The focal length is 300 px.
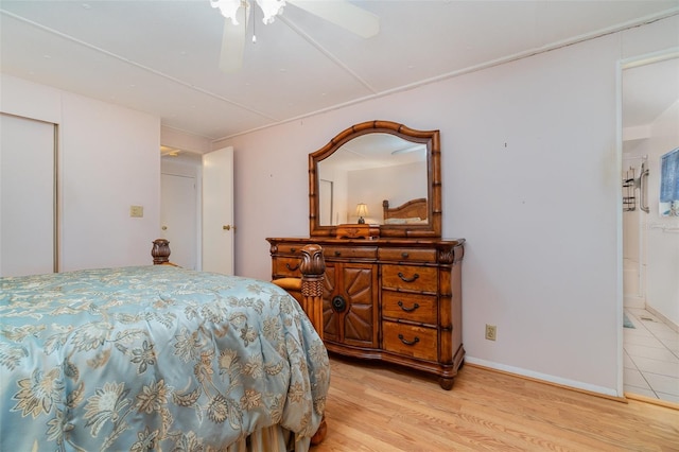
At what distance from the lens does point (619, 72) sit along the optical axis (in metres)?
1.83

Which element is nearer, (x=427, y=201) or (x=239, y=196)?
(x=427, y=201)

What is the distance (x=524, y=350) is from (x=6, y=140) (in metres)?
4.29

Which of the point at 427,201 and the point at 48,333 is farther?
the point at 427,201

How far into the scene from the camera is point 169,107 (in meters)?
2.97

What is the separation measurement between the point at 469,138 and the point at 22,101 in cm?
361

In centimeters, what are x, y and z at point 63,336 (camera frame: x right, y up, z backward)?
(-70, -28, -75)

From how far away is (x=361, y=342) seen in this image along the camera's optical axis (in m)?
2.26

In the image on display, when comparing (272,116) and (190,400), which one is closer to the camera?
(190,400)

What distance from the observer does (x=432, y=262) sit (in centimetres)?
200

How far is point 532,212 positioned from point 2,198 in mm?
4034

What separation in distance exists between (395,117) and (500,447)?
7.80 ft

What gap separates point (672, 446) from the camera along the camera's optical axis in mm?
1412

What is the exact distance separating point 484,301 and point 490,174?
96 cm

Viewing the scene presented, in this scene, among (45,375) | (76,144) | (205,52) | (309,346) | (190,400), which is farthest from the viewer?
(76,144)

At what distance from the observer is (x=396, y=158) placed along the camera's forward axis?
2.55 m

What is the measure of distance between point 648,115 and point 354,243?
367 centimetres

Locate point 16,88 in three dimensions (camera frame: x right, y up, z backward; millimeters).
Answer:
(-2596, 1104, -2377)

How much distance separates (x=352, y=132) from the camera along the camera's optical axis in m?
2.76

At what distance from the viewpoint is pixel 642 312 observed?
141 inches

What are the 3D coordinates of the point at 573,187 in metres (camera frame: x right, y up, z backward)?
(1.55, 0.26, -1.96)

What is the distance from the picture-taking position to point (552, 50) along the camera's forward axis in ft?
6.61

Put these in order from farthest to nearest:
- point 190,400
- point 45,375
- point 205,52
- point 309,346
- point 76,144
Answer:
point 76,144, point 205,52, point 309,346, point 190,400, point 45,375
